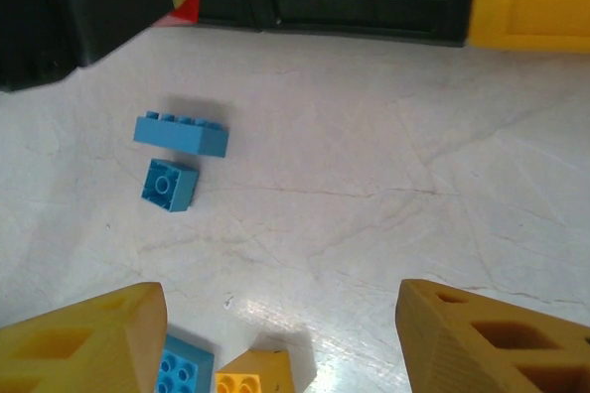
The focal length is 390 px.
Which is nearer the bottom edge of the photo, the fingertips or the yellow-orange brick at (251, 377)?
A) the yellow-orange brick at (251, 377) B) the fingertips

A) the yellow-orange brick at (251, 377)

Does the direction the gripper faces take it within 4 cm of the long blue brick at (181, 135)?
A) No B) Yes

A) No

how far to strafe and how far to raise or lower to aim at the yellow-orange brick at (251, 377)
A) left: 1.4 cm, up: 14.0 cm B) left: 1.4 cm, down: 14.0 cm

B) left: 1.4 cm, down: 14.0 cm

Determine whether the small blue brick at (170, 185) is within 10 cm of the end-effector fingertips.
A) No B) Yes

A) No

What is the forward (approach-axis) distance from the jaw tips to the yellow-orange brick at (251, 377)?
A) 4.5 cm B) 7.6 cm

B) 7.6 cm

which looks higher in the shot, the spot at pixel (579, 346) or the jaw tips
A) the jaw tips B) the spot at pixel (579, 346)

A) the jaw tips

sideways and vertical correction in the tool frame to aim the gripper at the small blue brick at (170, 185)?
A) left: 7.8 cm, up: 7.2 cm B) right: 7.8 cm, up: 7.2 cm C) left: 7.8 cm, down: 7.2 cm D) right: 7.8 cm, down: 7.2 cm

C) left: 7.8 cm, down: 7.2 cm

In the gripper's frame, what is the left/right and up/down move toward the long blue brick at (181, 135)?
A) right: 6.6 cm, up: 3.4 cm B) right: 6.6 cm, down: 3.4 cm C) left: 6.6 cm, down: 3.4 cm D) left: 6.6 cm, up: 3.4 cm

C) left: 6.6 cm, down: 3.4 cm

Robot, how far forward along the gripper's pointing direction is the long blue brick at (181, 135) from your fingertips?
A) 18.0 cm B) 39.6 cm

A) 18.0 cm

